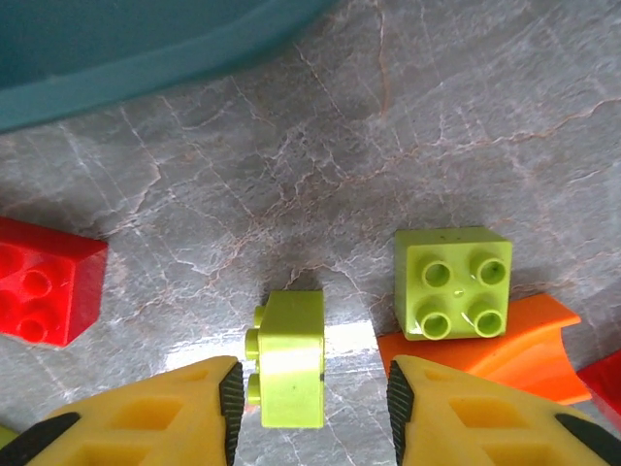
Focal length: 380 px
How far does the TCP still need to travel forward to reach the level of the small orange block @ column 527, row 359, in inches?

Roughly 0.9 in.

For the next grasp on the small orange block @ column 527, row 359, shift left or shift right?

Easy: right.

